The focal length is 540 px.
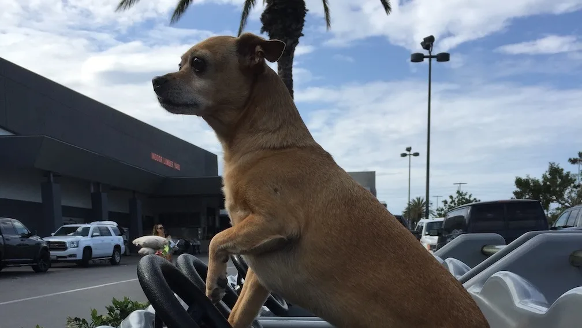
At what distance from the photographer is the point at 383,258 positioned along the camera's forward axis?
173cm

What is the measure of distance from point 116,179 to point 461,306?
32218 mm

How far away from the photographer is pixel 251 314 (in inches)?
81.9

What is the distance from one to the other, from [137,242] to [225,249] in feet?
29.2

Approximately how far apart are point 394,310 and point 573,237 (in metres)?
1.34

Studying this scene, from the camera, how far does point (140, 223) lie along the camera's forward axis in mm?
35906

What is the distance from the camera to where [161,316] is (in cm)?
138

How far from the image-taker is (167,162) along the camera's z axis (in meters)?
40.5

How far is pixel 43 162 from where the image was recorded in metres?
24.4

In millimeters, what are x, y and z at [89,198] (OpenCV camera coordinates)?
(-12231, 2071, 32875)

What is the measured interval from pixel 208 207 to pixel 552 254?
1713 inches

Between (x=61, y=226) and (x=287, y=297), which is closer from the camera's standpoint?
(x=287, y=297)

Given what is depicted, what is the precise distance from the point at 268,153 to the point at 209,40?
1.91 ft

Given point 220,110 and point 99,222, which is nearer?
point 220,110

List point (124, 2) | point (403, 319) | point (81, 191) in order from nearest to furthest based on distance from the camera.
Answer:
1. point (403, 319)
2. point (124, 2)
3. point (81, 191)

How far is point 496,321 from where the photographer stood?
7.20ft

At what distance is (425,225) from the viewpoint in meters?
18.1

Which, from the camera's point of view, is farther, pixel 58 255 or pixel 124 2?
pixel 58 255

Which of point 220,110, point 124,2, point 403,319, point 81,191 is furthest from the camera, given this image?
point 81,191

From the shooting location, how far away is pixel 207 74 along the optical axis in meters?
2.14

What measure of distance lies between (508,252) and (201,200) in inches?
1631

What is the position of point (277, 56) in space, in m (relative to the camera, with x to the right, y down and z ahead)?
(-0.06, -0.44, 2.24)

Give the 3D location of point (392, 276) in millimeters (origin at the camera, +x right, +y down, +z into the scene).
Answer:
(317, 352, 1689)
